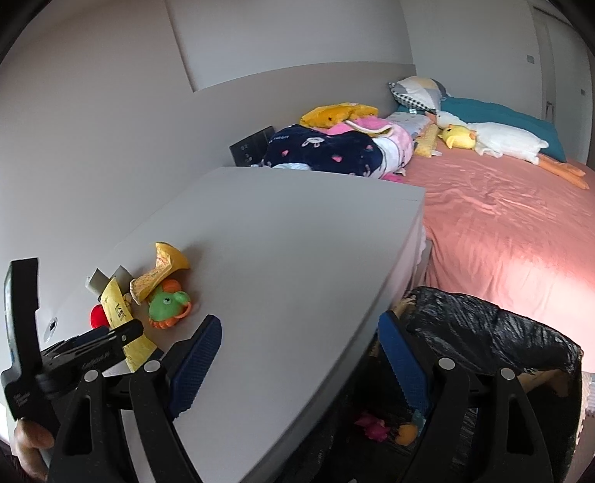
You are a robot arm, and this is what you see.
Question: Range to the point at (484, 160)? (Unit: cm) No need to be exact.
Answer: 87

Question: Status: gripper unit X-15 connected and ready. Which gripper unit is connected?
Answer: Unit X-15

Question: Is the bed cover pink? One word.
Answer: Yes

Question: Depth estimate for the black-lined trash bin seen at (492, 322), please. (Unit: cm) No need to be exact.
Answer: 22

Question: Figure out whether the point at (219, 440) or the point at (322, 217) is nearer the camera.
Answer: point at (219, 440)

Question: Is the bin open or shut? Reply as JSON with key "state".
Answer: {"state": "open"}

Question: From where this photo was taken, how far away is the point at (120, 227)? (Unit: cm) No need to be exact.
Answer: 41

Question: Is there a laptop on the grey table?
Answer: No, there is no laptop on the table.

